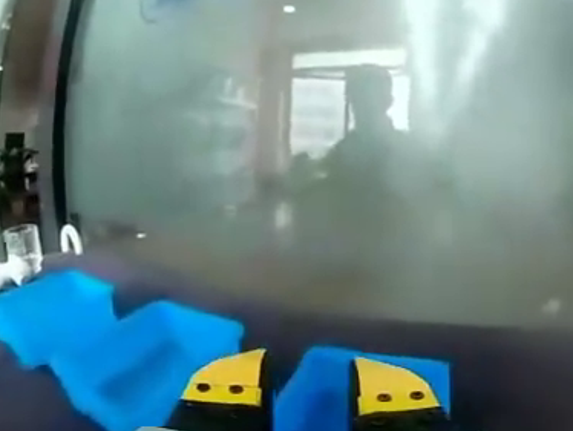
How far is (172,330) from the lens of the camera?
338 millimetres

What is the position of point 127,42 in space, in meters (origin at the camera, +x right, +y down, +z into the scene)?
(-0.347, -0.360, 0.561)

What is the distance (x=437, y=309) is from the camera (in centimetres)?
40.6

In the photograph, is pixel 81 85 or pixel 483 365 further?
pixel 81 85

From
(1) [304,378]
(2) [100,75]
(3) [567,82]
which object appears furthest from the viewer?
(2) [100,75]

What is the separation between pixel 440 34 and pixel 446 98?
88 mm

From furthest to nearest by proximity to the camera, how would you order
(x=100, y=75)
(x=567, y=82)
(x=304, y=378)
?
(x=100, y=75) → (x=567, y=82) → (x=304, y=378)

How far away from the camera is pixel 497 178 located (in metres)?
0.343

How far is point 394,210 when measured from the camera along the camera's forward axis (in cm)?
40.7

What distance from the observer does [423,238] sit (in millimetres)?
397

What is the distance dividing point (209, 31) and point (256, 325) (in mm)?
464

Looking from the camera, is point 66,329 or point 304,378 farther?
point 66,329

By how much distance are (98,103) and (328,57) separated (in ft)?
1.773

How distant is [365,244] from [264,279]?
17.6 cm

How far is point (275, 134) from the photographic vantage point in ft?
1.497

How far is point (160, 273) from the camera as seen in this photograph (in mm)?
566

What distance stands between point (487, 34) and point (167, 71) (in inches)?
20.47

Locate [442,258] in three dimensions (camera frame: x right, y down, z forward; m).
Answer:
(0.203, 0.058, 0.391)

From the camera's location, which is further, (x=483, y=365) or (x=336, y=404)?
(x=483, y=365)

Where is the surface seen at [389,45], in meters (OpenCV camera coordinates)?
(0.130, -0.221, 0.365)

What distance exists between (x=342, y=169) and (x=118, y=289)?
40.6cm

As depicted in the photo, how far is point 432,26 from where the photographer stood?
0.336 metres

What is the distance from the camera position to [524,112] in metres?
0.310
